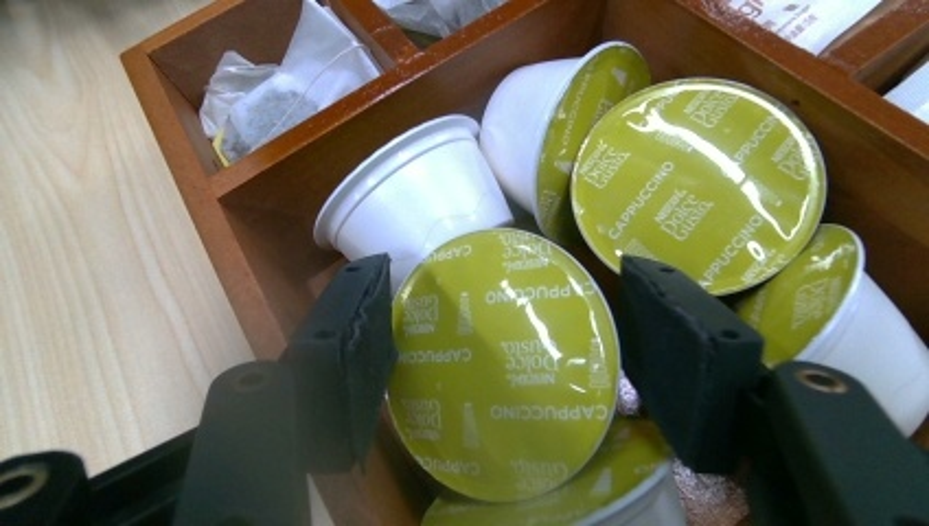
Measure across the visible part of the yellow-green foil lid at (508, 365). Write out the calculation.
Actual size ≈ 3.8 cm
Opposite edges: (399, 359), (615, 371)
Size in pixels = √((615 - 399)² + (371 - 359)²) = 216 px
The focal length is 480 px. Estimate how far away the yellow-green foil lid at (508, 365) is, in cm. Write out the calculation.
Distance from the camera = focal length × actual size / size in pixels = 480 × 3.8 / 216 = 8.4 cm
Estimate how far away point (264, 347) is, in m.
0.09
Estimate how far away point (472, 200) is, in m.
0.11
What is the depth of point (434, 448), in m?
0.10
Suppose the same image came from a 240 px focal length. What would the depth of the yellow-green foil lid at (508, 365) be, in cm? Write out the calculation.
Distance from the camera = focal length × actual size / size in pixels = 240 × 3.8 / 216 = 4.2 cm
